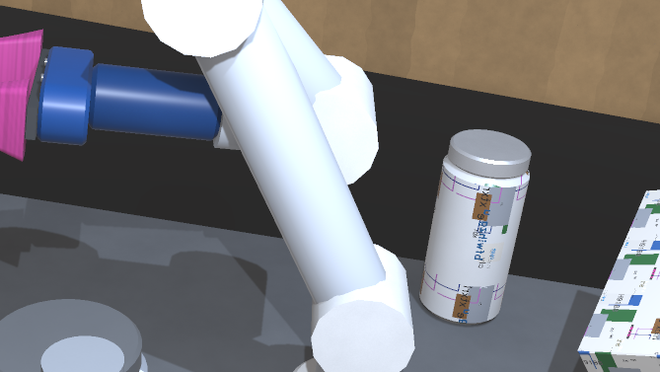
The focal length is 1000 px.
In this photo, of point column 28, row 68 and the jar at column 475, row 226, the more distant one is the jar at column 475, row 226.
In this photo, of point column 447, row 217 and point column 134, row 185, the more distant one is point column 134, row 185.
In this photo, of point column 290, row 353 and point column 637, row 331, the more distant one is point column 290, row 353.
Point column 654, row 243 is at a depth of 71.7 cm.
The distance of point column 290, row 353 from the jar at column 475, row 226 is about 17.4 cm.
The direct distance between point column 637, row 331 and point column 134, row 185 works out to 230.4 cm.
